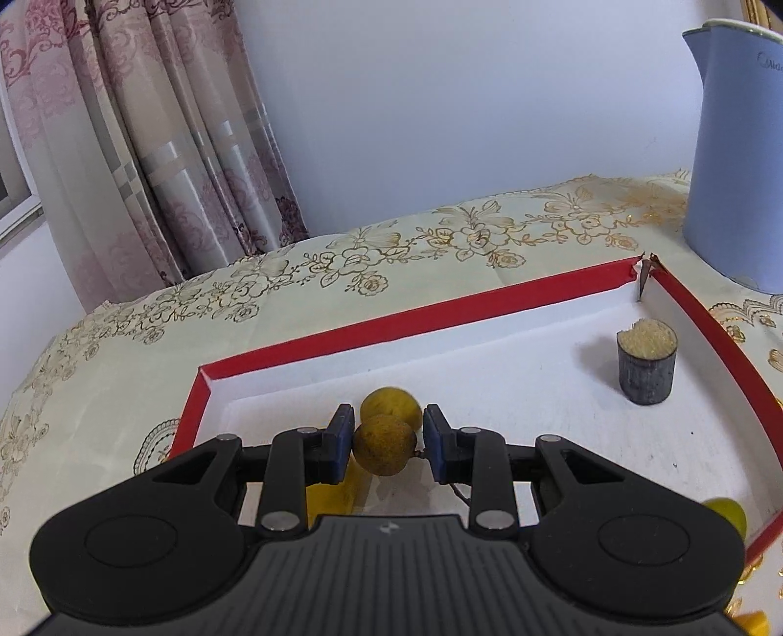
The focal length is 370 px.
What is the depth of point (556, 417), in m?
0.174
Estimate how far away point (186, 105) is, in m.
0.608
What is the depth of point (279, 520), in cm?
6.0
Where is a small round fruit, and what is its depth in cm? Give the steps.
Location: (384, 442)
Endpoints: (358, 427), (407, 461)
Size in pixels = √((407 - 358)² + (461 - 427)²) = 60 px
True size ≈ 2.4 cm
Distance = focal length · true size / size in pixels = 370 · 2.4 / 60 = 14.8 cm
